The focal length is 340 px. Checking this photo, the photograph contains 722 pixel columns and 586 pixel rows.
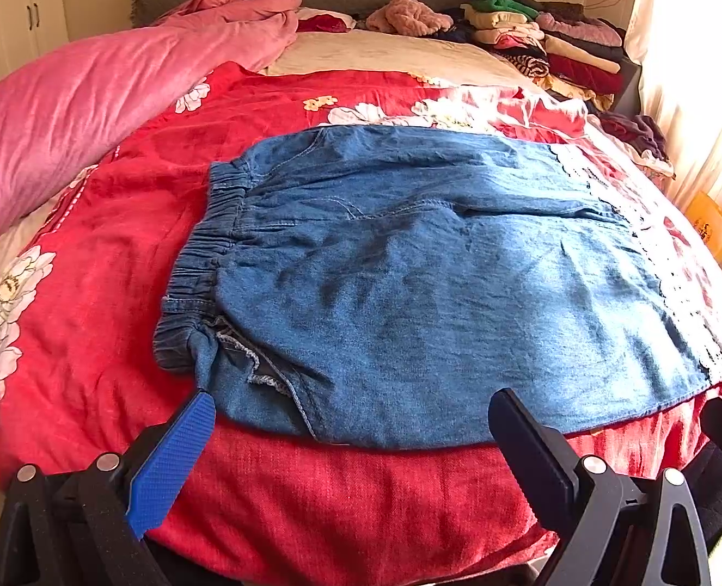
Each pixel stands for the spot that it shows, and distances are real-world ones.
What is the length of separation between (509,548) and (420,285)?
0.183m

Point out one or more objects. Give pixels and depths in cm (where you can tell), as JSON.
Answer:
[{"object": "pink quilt", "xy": [50, 134]}, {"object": "red floral bedspread", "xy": [94, 258], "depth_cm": 22.3}, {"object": "elastic waistband", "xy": [202, 254], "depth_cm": 20.6}]

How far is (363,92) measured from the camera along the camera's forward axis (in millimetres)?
424

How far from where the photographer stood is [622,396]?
0.176 meters

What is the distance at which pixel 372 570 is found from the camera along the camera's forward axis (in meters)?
0.144

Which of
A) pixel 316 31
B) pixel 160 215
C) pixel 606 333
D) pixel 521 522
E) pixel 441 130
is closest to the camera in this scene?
pixel 521 522

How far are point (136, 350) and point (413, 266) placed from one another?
195mm

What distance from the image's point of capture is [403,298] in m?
0.210

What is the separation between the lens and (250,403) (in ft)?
0.526

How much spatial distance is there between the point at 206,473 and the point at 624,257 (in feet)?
1.287

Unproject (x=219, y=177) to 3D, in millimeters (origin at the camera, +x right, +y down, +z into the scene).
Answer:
(-125, -104, 269)

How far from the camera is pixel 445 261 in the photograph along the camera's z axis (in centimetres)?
23.2

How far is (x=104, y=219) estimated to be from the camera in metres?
0.271

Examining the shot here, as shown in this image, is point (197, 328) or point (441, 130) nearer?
point (197, 328)

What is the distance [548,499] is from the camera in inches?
2.55

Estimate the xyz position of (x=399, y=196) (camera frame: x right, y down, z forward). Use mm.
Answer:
(34, -83, 280)

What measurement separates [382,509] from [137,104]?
60.0cm

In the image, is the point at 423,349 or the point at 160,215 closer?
the point at 423,349
